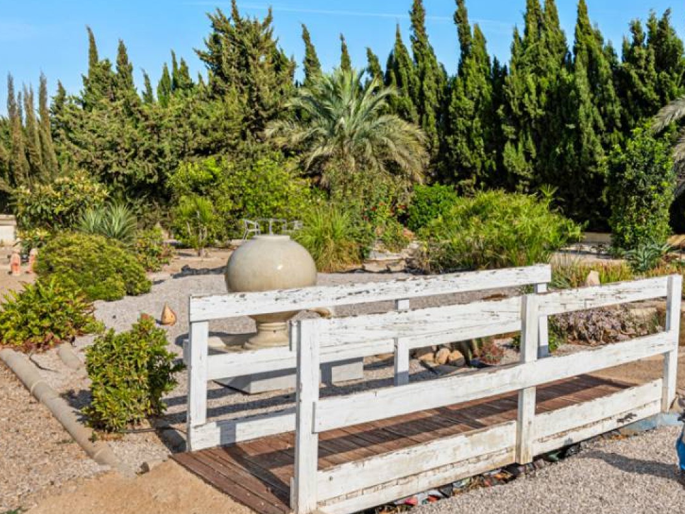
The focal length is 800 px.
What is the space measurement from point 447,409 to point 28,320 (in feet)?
15.6

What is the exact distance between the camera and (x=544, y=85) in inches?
828

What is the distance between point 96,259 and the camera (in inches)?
428

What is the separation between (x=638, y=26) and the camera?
60.1 ft

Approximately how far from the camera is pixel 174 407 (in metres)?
6.11

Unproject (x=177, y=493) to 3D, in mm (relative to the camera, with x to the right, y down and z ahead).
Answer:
(-862, 1229, 4215)

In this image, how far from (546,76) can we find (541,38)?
8.32 ft

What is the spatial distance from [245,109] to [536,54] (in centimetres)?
870

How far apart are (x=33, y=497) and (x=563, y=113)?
58.5 feet

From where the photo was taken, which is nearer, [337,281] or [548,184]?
[337,281]

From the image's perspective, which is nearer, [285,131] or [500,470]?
[500,470]

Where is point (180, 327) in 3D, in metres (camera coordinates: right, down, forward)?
(-1.88, 0.82, 9.22)

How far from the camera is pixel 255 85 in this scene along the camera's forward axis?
24562 millimetres

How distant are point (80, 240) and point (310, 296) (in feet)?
22.6

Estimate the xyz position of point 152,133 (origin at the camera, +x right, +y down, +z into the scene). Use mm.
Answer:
(-4946, -3204, 20437)

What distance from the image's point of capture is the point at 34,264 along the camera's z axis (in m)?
12.7

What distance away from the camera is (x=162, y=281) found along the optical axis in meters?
12.6

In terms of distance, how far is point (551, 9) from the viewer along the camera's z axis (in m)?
24.5

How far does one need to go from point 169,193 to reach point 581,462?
56.7ft

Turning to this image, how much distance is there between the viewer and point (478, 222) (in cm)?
1325

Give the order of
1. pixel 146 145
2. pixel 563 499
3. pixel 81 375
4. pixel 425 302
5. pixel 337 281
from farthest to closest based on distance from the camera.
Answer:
pixel 146 145, pixel 337 281, pixel 425 302, pixel 81 375, pixel 563 499

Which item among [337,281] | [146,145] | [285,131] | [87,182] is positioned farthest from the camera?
[285,131]

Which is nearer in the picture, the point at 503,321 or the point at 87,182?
the point at 503,321
